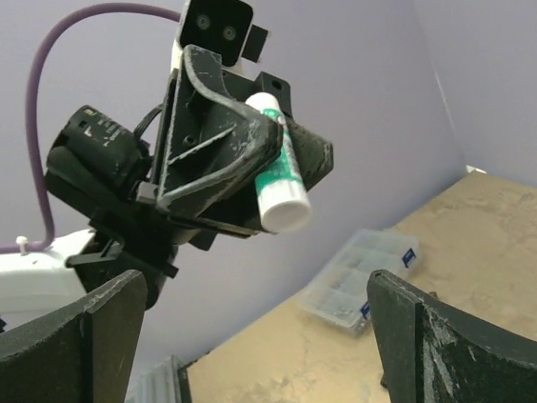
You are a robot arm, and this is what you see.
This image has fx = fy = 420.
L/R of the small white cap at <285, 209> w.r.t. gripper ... right
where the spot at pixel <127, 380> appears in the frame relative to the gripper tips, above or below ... below
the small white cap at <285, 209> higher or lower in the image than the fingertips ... higher
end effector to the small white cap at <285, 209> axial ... 0.031 m
